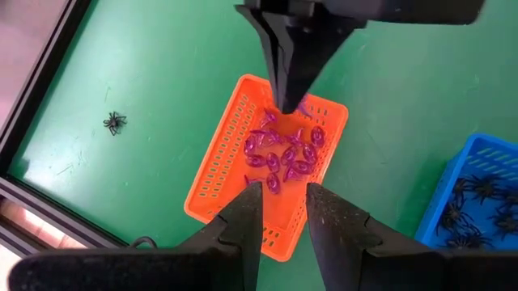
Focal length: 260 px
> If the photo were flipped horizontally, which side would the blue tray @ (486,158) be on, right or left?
left
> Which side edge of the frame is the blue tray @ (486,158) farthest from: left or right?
left
